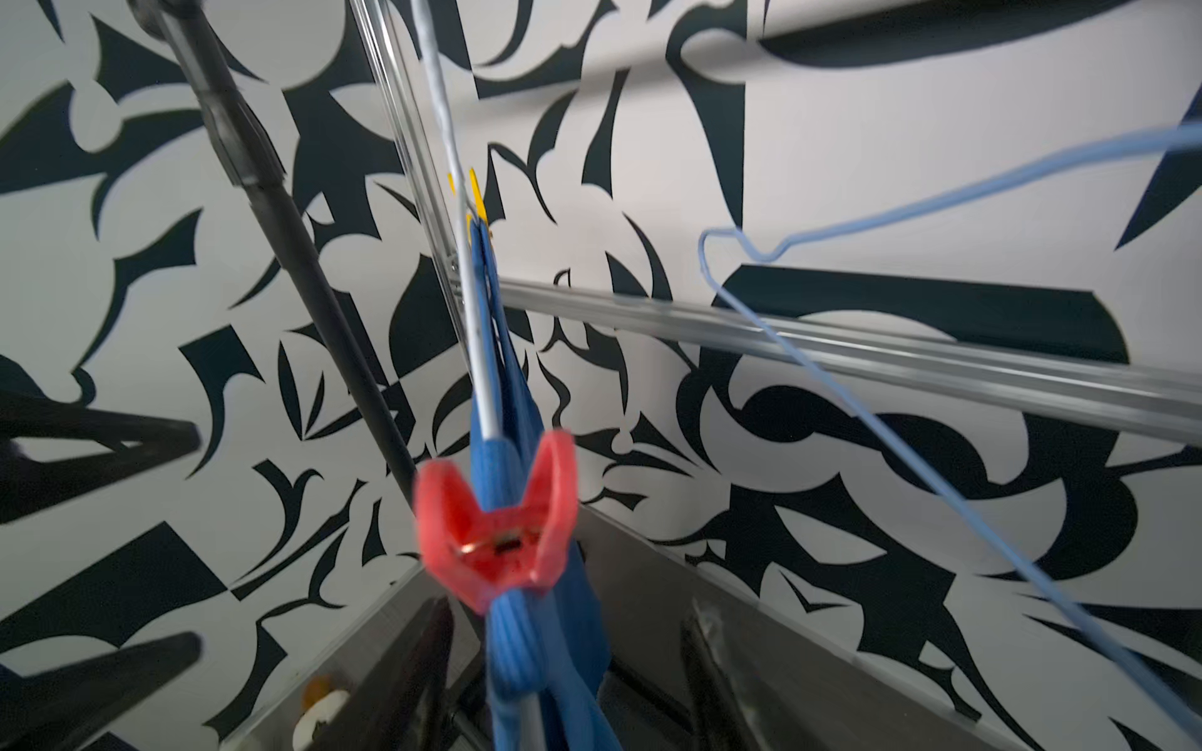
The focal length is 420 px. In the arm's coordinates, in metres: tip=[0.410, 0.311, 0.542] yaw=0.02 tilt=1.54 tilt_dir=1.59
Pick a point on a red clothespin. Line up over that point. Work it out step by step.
Red clothespin: pixel (461, 551)
Spot straight below the gripper: (581, 618)
Gap right in the image ~ -0.017 m
Gap up in the image ~ -0.007 m, ignoring height (the point only appears above the landing spot because of the viewpoint)
Image right, in the arm's axes = (cos(yaw), sin(yaw)) = (cos(0.02), sin(0.02)) = (1.000, 0.020)
Image up, in the arm's axes = (-sin(yaw), cos(yaw)) = (-0.020, 1.000)
Move = gap right * image right + gap up * image up = -0.017 * (1.000, 0.020) + (-0.007) * (-0.020, 1.000) = (-0.017, -0.007) m
Target = tip + move = (0.410, 0.311) + (-0.017, -0.007) = (0.393, 0.304) m
Distance to move = sqrt((-0.017)**2 + (-0.007)**2) = 0.018 m
Lined up before the move (within 0.02 m)? 0.018 < 0.02, so yes
